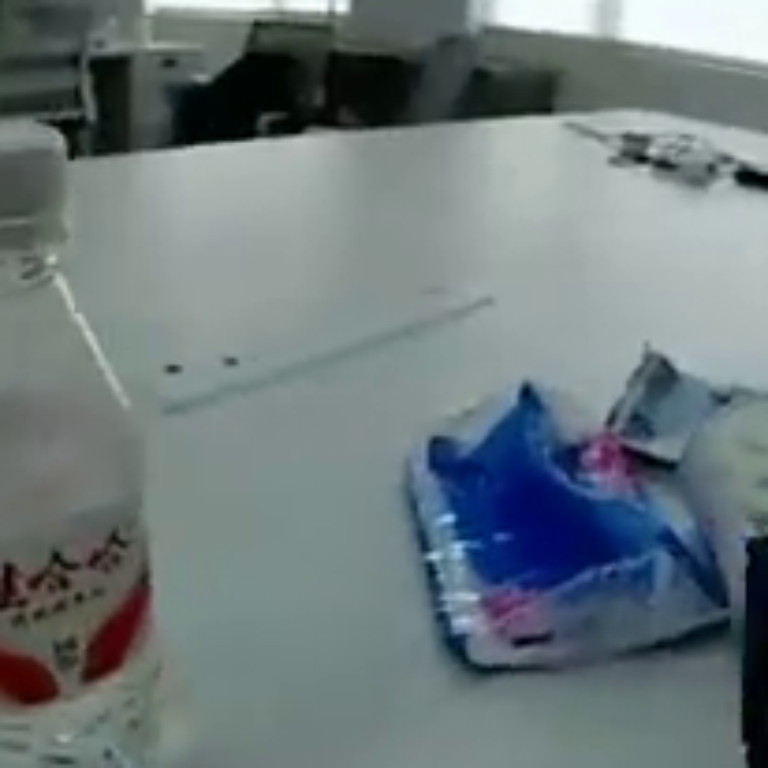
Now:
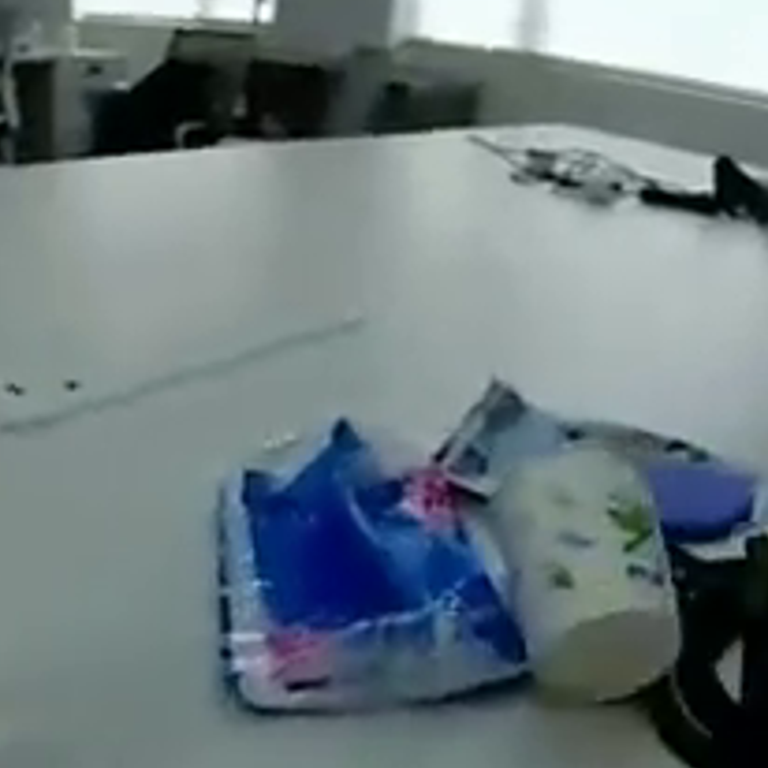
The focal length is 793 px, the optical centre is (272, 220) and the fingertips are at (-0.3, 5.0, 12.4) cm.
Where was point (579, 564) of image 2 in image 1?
out of view
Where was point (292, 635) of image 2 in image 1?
[502, 594]
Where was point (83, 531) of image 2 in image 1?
[272, 504]
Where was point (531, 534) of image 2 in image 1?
[727, 483]
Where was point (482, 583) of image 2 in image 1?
[672, 538]
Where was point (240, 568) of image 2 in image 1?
[440, 532]
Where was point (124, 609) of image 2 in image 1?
[330, 577]
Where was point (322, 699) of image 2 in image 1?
[546, 653]
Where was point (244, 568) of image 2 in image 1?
[444, 532]
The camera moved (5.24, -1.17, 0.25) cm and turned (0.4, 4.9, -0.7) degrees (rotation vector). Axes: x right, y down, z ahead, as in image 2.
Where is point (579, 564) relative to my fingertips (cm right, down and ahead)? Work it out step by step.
Same point in image 1: out of view, so can't triangulate
Estimated depth ≈ 23.1 cm
Right of the camera ≈ 10.2 cm
Down from the camera ≈ 11.4 cm
Offset = (right, down, depth) - fingertips = (10.2, 11.4, 23.1) - (-0.3, 5.0, 12.4) = (10.5, 6.4, 10.7) cm
Is that point where the fingertips would close? no
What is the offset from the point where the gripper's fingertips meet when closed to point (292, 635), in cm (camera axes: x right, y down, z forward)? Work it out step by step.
Same point in image 1: (502, 594)
Lens distortion: too large to triangulate
Estimated depth ≈ 25.5 cm
Right of the camera ≈ 0.7 cm
Down from the camera ≈ 14.8 cm
Offset = (right, down, depth) - fingertips = (0.7, 14.8, 25.5) - (-0.3, 5.0, 12.4) = (1.0, 9.8, 13.1) cm
Is that point where the fingertips would close? no
